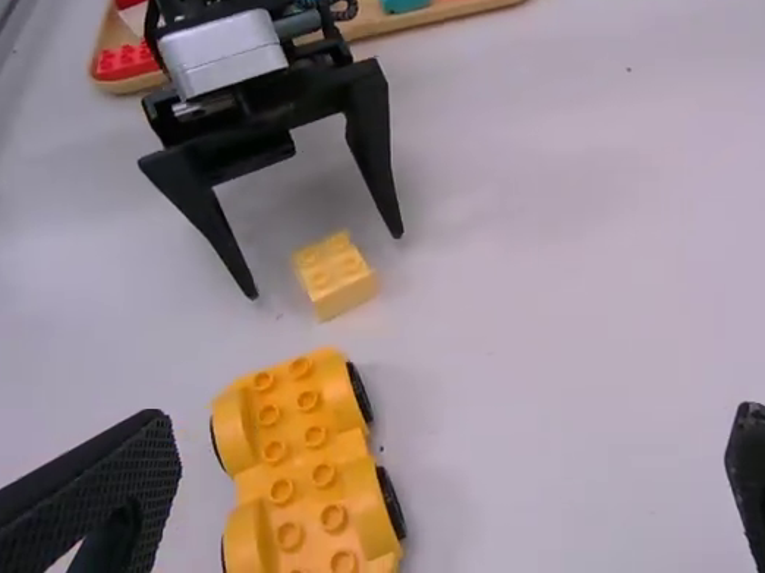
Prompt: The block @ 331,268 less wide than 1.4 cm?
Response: No.

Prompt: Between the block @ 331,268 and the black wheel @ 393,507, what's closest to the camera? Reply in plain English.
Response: Weighing the block @ 331,268 against the black wheel @ 393,507 for camera distance, the nearer is the black wheel.

